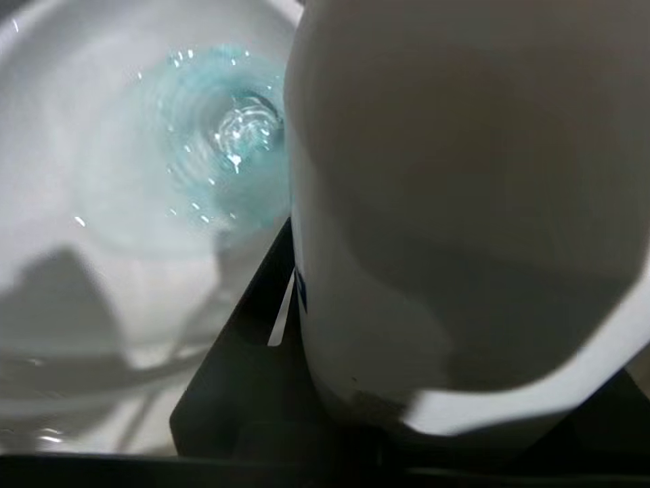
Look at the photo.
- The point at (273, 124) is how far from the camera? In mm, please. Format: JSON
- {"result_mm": 467}
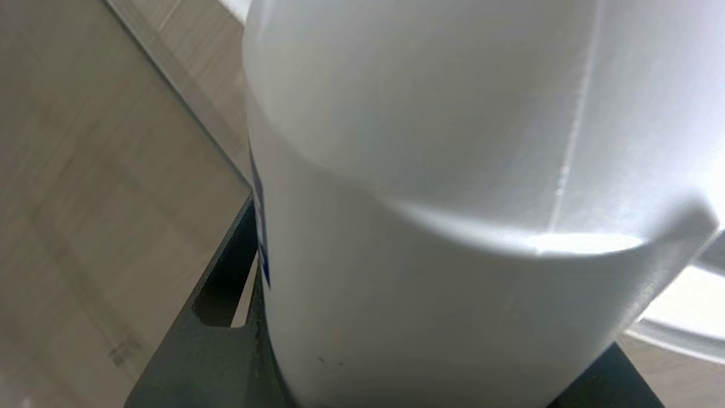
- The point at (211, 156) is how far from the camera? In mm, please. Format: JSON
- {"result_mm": 668}
